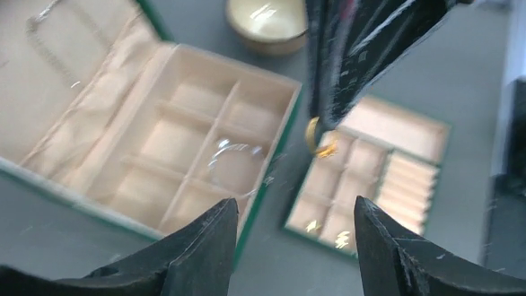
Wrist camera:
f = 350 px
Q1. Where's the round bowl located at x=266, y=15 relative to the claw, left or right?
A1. left

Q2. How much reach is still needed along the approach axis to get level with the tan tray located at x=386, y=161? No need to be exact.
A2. around 8 in

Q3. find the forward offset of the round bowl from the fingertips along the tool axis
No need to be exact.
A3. around 17 in

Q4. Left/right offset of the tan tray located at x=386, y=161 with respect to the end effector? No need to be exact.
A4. 5 in to the right

